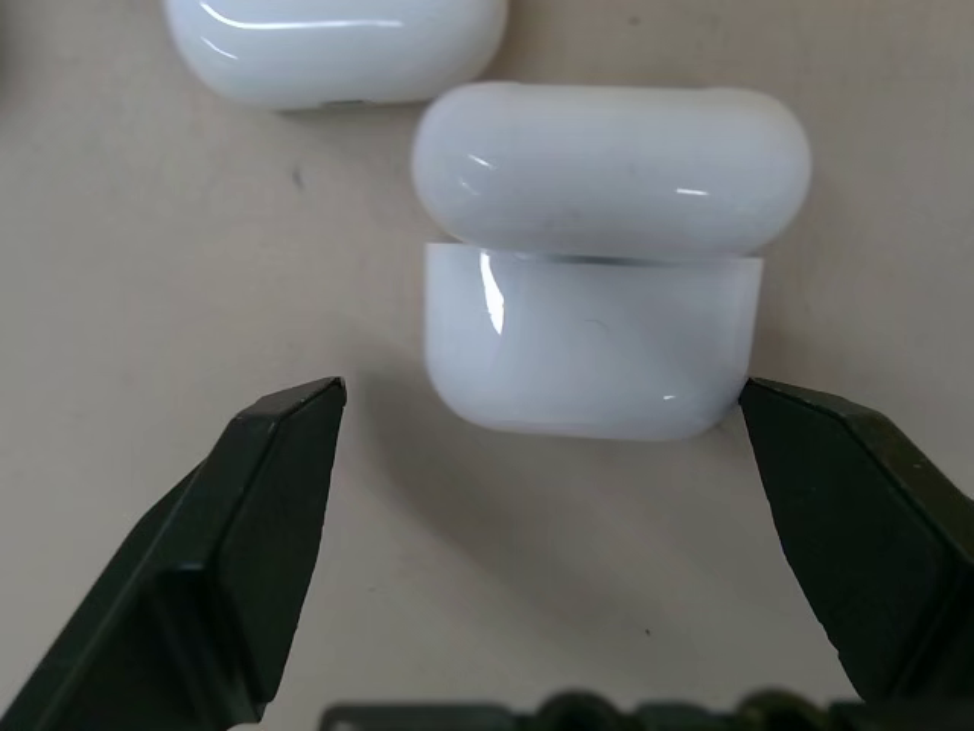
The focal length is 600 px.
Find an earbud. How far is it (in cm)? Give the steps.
Pixel: (276, 54)
Endpoints: (183, 54), (492, 54)
Span in pixels = 492 - 183 = 309 px
Physical span ≈ 4.3 cm
Distance from the camera = focal length · physical span / span in pixels = 600 · 4.3 / 309 = 8.3 cm
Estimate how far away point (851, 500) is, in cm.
7.2
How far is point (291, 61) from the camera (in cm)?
7.7
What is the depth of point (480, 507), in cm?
10.7
